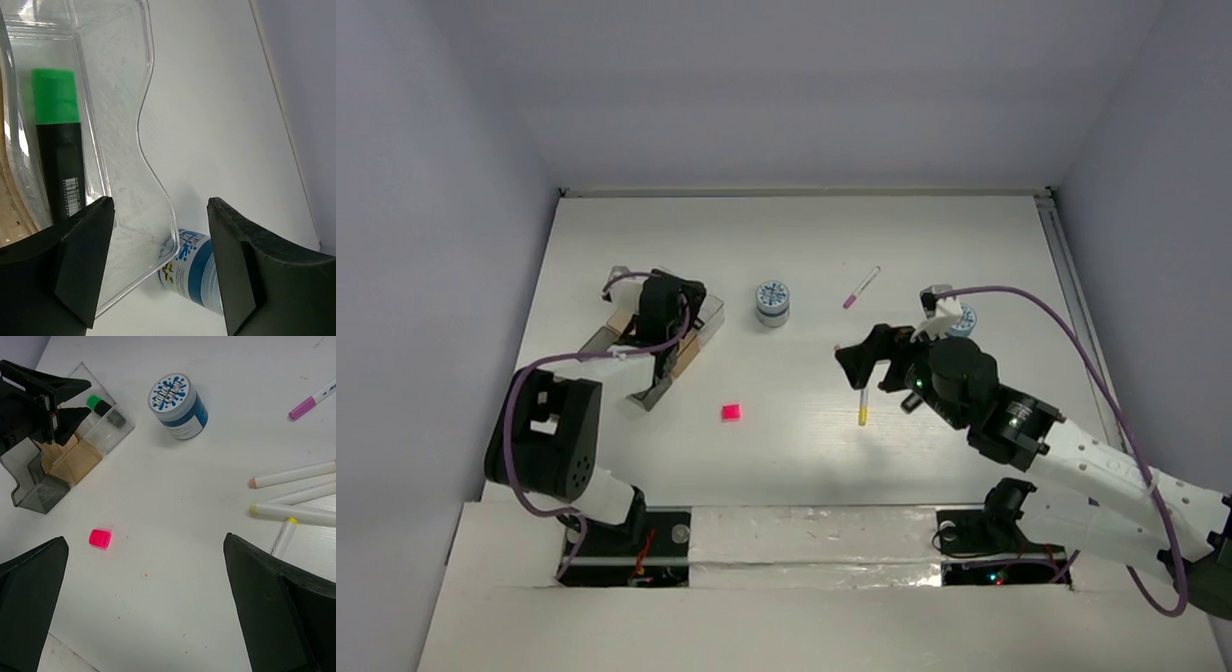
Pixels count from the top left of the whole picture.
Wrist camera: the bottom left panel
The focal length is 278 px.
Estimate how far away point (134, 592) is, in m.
0.379
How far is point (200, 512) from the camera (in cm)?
36.9
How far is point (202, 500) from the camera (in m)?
0.374
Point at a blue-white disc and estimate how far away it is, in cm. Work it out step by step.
Pixel: (178, 398)
Endpoints: (160, 379), (195, 436)
Apparent size = √((195 - 160)² + (436 - 379)²) = 67 px
Actual size ≈ 9.2 cm
Depth = focal length · actual size / apparent size = 278 · 9.2 / 67 = 38.2 cm
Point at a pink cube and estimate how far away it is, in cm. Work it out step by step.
Pixel: (101, 537)
Endpoints: (90, 534), (110, 541)
Apparent size = √((110 - 90)² + (541 - 534)²) = 21 px
Actual size ≈ 3.3 cm
Depth = focal length · actual size / apparent size = 278 · 3.3 / 21 = 43.7 cm
